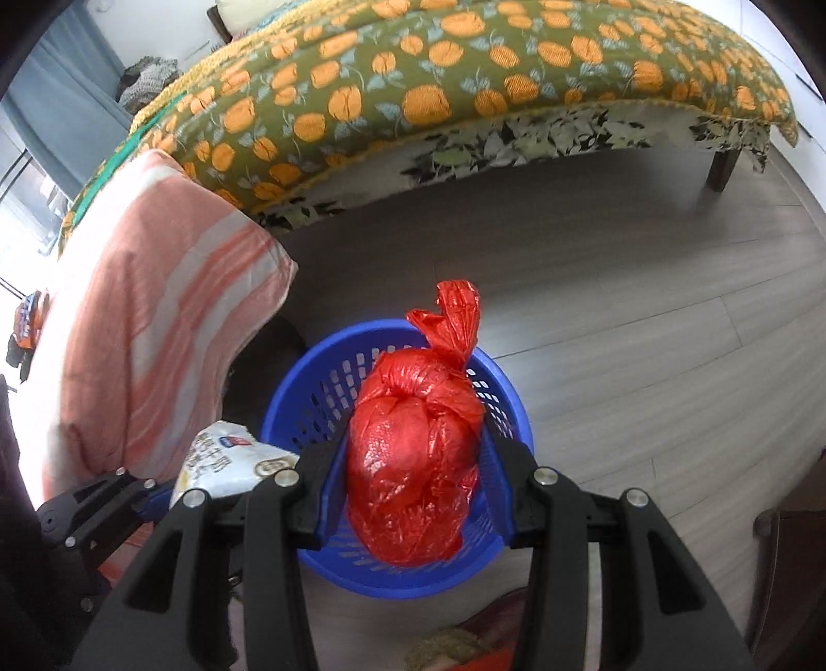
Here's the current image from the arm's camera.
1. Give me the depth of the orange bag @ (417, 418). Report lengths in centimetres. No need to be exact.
10 centimetres
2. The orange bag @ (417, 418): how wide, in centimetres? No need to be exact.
4 centimetres
